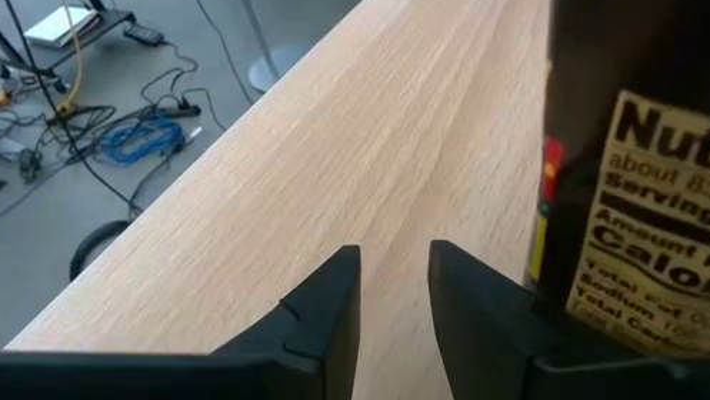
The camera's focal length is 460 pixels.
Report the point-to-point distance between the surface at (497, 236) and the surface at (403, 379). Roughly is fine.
0.05 m
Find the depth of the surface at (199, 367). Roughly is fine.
0.04 m
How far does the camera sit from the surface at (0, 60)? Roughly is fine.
2.30 m
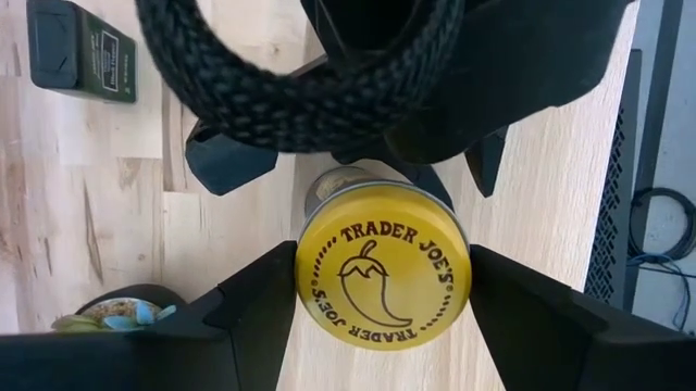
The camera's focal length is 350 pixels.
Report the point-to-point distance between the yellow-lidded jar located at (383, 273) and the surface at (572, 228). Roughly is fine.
0.19 m
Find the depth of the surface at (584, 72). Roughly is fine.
0.06 m
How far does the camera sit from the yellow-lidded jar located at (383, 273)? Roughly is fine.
0.09 m
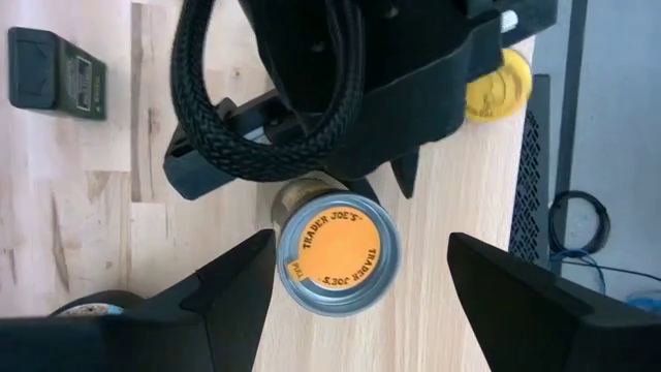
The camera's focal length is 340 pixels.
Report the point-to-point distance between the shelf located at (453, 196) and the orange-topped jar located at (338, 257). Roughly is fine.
0.15 m
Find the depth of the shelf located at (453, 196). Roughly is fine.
0.25 m
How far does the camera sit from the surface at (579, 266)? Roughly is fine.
1.39 m
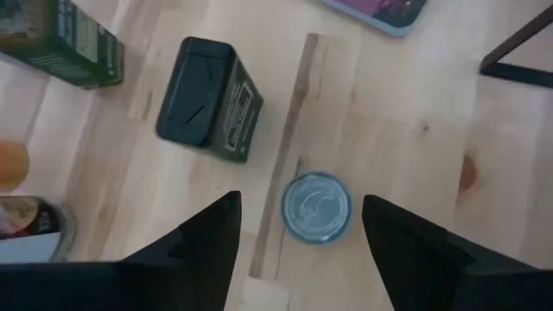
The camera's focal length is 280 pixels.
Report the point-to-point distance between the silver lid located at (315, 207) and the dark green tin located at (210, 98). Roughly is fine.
0.11 m
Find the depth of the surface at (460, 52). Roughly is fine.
0.20 m
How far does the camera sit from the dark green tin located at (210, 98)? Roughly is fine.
0.14 m
